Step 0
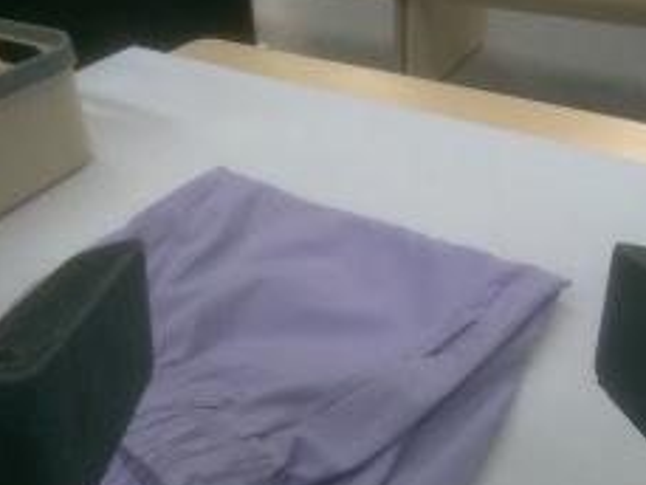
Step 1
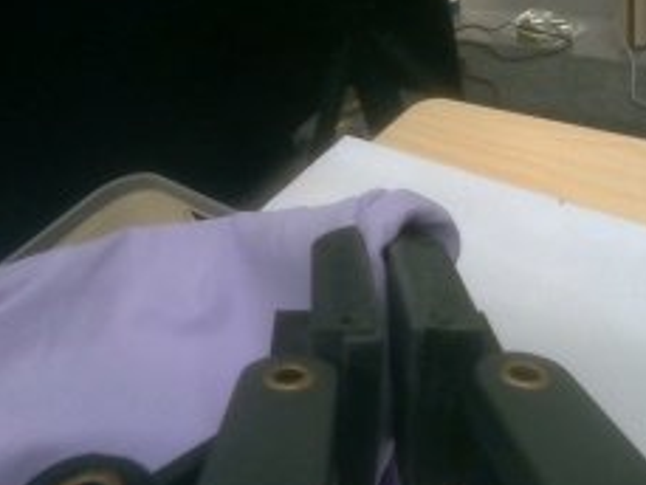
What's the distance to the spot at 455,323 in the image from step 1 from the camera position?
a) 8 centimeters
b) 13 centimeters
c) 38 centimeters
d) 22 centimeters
a
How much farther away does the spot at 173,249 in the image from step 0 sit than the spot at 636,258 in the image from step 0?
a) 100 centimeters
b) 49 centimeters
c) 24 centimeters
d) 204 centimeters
c
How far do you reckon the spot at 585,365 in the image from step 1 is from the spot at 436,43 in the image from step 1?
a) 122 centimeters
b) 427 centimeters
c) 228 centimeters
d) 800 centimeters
a
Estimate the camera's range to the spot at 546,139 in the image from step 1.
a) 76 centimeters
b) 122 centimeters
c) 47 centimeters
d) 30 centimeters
c
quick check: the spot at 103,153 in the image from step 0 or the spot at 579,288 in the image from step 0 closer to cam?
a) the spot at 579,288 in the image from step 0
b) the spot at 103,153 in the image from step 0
a
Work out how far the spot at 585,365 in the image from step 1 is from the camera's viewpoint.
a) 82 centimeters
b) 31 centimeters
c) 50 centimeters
b
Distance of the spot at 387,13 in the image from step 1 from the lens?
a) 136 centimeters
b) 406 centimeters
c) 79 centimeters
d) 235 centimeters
a
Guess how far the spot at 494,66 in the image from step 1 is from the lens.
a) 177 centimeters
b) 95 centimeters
a
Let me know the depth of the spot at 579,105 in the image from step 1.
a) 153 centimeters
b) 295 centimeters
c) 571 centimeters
a
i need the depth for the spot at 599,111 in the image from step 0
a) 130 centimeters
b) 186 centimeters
b
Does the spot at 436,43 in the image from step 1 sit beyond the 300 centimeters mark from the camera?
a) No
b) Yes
a
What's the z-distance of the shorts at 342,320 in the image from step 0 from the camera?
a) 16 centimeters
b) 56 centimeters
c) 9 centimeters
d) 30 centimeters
d
